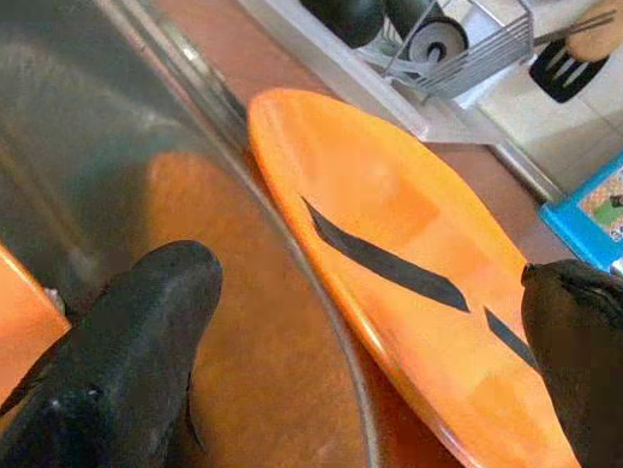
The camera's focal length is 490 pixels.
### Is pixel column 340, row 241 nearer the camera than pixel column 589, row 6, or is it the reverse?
pixel column 340, row 241

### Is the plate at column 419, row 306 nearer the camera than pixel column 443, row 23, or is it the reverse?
the plate at column 419, row 306

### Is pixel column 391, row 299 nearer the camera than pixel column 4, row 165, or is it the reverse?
pixel column 391, row 299

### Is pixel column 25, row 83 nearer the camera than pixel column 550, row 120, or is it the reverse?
pixel column 25, row 83

